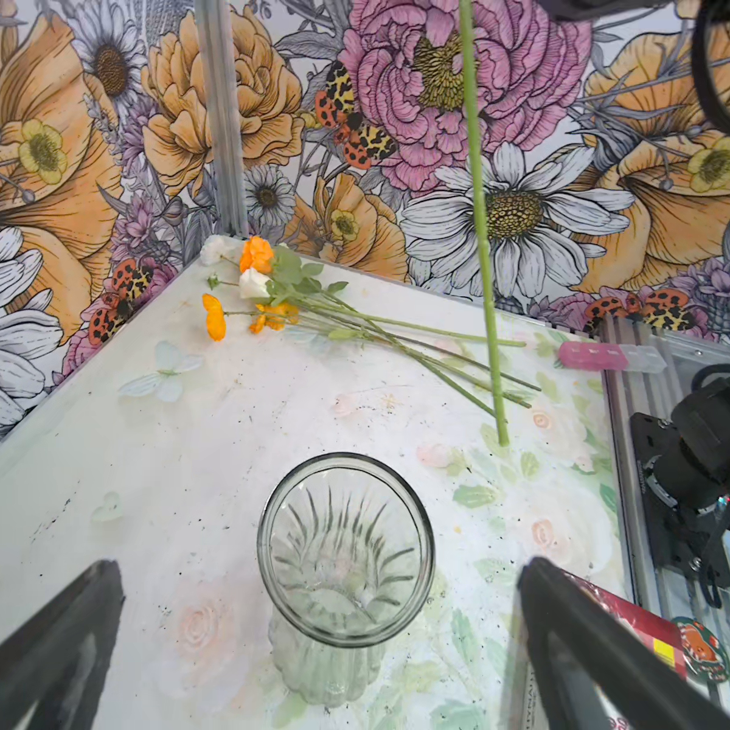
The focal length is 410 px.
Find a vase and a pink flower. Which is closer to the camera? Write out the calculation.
Vase: pixel (347, 525), depth ≈ 27.2 cm
Pink flower: pixel (399, 56), depth ≈ 60.0 cm
Compare the depths: 27.2 < 60.0
Answer: vase
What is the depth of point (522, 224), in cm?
68.0
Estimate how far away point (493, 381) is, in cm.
56.0
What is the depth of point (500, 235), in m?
0.702
